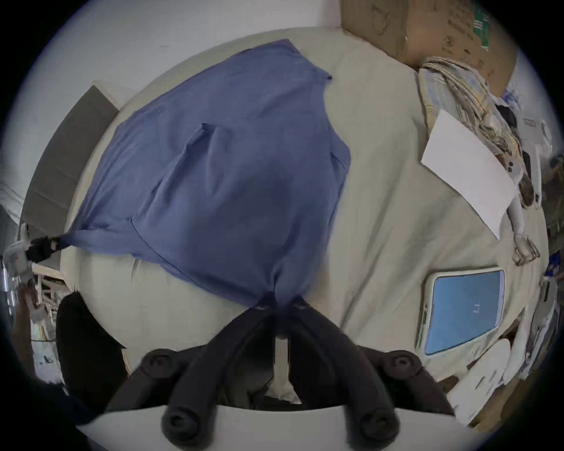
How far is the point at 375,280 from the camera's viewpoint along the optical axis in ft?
0.334

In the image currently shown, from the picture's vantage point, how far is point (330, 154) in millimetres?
131

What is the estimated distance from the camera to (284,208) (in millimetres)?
123

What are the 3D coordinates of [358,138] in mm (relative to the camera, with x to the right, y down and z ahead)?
(75, -86, 139)

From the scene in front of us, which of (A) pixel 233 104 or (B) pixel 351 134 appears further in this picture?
(A) pixel 233 104

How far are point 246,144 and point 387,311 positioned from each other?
0.186m

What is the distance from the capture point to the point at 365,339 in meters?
0.093

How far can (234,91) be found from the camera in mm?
175

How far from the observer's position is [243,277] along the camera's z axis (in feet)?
0.369

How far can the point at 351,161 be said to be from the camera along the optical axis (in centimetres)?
13.2

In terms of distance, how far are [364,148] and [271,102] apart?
0.381 ft

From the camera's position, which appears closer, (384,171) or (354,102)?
(384,171)

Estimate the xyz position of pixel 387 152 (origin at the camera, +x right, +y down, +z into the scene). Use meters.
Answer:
(0.101, -0.070, 0.129)

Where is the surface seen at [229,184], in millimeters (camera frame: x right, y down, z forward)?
(-44, -35, 133)

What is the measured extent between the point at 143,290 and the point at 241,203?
151 mm

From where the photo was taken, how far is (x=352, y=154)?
0.440 ft

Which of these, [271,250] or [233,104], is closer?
[271,250]

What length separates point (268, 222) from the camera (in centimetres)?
12.1

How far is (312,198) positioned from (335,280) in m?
0.062

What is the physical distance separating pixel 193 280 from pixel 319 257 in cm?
10.1

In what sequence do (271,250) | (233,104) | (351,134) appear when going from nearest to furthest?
(271,250)
(351,134)
(233,104)

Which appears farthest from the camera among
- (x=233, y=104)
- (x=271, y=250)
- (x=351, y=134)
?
(x=233, y=104)
